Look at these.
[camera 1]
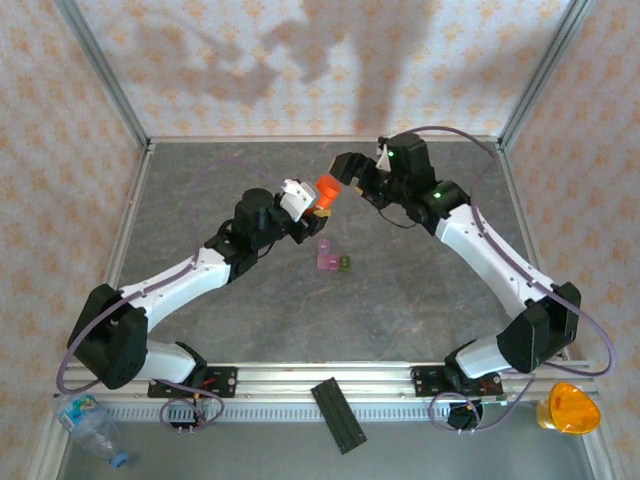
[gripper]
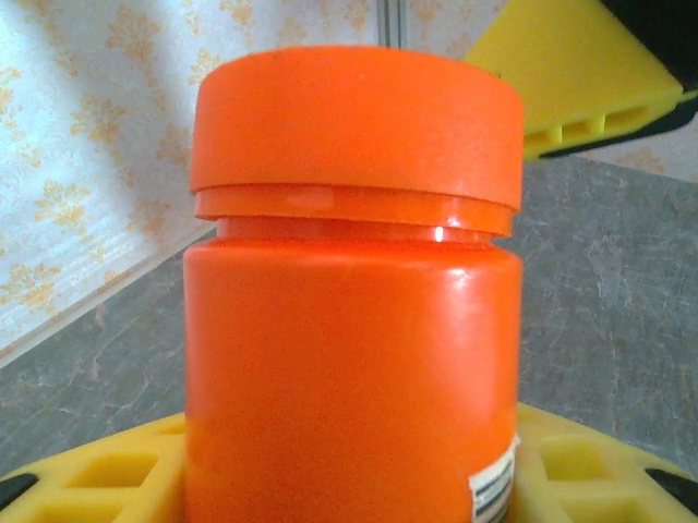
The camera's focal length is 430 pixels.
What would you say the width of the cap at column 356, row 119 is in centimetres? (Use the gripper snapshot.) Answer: 1.6 cm
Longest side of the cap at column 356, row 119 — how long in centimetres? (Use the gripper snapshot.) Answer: 4.7 cm
